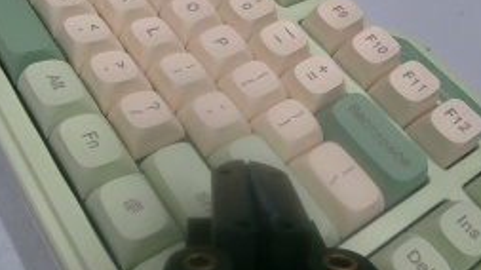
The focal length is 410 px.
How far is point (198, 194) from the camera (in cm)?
10.8
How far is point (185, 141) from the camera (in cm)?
12.3
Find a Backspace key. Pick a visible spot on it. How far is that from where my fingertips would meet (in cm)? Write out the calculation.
Where the fingertips would meet: at (244, 210), depth: about 11.2 cm
Backspace key: at (377, 149), depth: about 12.4 cm
Forward = object depth - fingertip depth = 12.4 - 11.2 = 1.2 cm
Right of the fingertips: about 4.1 cm
Down from the fingertips: about -1.8 cm
Distance = sqrt(forward^2 + right^2 + down^2) = sqrt(1.2^2 + 4.1^2 + (-1.8)^2) = 4.6 cm
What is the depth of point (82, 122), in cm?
11.5
